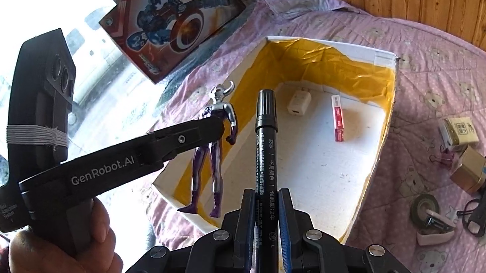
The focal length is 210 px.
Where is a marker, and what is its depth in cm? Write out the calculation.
Position in the image: (264, 161)
Edge pixels: (255, 188), (277, 188)
Apparent size = 277 - 255 = 22 px
Physical size ~ 1.3 cm
Depth = focal length * physical size / apparent size = 210 * 1.3 / 22 = 12.4 cm
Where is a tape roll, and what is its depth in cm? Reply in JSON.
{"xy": [425, 207], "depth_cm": 21.0}
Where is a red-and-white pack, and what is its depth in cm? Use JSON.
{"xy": [338, 117], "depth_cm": 29.8}
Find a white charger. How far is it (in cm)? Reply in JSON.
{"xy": [299, 102], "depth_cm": 35.8}
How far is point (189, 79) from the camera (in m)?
0.522
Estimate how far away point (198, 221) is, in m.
0.196
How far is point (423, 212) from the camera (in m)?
0.208
